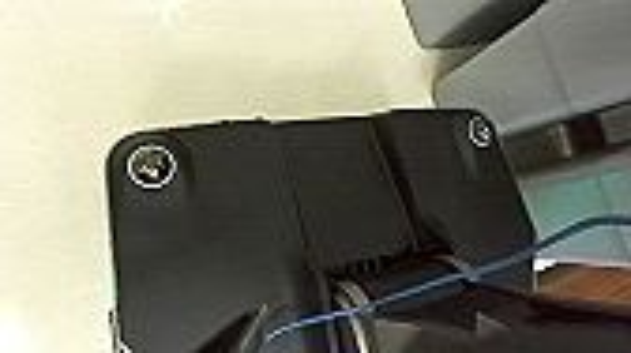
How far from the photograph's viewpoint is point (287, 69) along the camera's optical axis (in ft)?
2.745

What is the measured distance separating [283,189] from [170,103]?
41.3 cm

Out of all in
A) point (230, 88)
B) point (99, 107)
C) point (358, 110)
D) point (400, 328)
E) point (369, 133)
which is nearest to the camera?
point (400, 328)

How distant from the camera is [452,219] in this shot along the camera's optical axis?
1.767 ft

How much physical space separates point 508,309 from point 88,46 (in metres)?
0.836

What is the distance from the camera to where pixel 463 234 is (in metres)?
0.537

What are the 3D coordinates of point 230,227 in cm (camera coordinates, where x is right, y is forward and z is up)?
(-10.6, 43.0, -6.4)

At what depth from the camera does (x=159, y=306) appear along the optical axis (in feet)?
1.280

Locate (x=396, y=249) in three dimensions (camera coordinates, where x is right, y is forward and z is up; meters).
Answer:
(0.123, 0.516, -0.112)

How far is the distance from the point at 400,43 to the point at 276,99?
421 mm

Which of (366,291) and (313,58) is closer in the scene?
(366,291)

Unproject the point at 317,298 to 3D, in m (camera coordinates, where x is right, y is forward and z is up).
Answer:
(0.003, 0.404, -0.145)

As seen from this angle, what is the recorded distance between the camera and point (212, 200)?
17.02 inches

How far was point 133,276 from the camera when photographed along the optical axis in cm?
38.9

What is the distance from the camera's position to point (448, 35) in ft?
3.161

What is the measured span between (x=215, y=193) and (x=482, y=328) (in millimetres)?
344

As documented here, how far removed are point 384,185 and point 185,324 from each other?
346mm

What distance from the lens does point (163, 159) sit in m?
0.415

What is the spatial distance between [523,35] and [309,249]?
630 millimetres

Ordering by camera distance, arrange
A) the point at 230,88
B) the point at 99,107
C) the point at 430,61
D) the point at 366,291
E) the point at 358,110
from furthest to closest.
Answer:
the point at 430,61 → the point at 358,110 → the point at 230,88 → the point at 99,107 → the point at 366,291

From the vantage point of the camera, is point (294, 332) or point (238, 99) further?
point (238, 99)

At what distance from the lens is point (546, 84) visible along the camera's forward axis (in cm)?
67.0

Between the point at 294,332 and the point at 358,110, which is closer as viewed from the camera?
the point at 294,332
